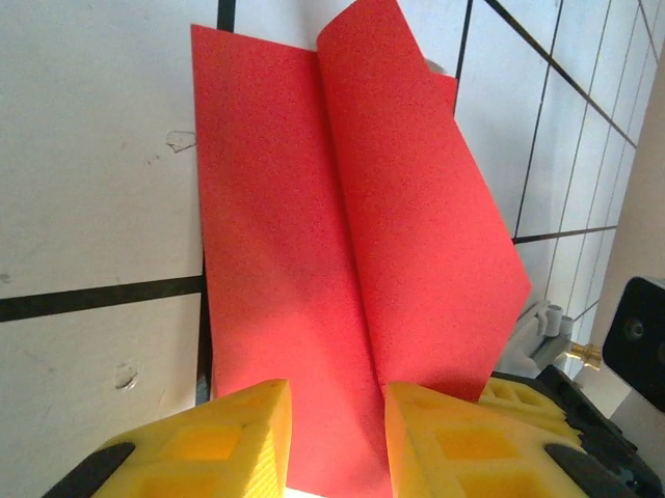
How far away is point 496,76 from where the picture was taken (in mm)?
176

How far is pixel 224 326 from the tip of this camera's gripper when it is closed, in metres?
0.031

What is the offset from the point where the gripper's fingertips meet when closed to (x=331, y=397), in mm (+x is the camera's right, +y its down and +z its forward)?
(-1, 13, 37)

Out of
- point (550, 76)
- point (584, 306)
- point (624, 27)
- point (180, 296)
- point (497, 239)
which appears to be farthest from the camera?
point (584, 306)

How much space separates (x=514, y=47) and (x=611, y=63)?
20.6cm

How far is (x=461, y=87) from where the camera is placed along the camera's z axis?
0.513 feet

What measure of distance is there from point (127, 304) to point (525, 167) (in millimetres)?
216

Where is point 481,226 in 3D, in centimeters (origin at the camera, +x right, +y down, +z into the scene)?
(4.2, -0.7, 11.3)

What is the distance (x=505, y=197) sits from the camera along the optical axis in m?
0.214

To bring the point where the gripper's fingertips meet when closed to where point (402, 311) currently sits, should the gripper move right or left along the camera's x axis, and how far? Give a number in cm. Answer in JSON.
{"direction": "right", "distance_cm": 2.1}

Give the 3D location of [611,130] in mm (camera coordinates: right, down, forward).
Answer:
(261, -113, 378)

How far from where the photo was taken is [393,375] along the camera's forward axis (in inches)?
5.43

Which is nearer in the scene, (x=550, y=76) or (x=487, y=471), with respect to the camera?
(x=487, y=471)

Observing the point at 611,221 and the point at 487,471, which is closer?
the point at 487,471

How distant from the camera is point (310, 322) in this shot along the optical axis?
11.7cm

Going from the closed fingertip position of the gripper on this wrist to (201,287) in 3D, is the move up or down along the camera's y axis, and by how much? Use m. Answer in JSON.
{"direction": "up", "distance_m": 0.026}

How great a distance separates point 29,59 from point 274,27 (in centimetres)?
4.9

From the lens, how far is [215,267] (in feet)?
0.301

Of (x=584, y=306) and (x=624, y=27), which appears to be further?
(x=584, y=306)

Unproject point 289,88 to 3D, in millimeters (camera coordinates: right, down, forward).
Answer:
(-10, -38, 96)

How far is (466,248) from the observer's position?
0.116 metres

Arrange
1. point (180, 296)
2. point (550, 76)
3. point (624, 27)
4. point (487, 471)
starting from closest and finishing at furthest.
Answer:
point (487, 471) < point (180, 296) < point (550, 76) < point (624, 27)

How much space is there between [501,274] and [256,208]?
0.242 ft

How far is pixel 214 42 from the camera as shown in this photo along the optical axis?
0.264 ft

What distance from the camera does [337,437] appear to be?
137mm

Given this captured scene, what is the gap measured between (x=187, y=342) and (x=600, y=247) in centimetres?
50.6

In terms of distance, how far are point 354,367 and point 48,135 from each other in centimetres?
10.5
